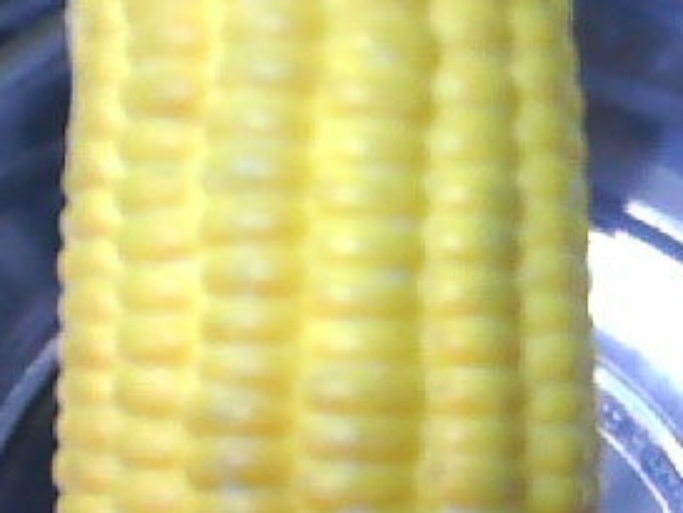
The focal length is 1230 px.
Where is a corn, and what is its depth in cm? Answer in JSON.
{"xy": [323, 466], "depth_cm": 8.2}
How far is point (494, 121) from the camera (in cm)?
8.7
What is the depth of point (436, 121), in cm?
8.6
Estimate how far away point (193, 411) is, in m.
0.084
